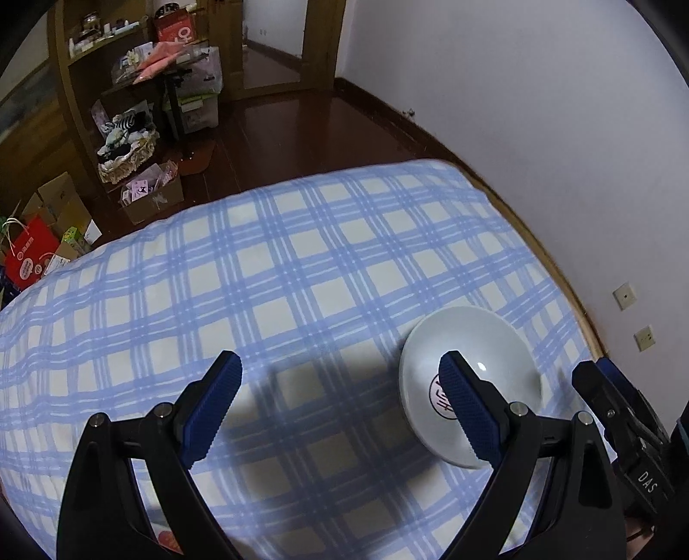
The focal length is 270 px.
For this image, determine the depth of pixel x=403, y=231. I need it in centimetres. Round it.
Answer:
26 centimetres.
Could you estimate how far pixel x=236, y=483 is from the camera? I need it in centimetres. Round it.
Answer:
13 centimetres.
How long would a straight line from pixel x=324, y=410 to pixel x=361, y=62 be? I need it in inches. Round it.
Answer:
74 inches.
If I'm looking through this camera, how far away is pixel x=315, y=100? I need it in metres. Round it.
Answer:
1.47 metres.
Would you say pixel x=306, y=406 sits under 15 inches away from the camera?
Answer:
Yes.
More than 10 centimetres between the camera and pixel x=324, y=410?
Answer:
Yes.
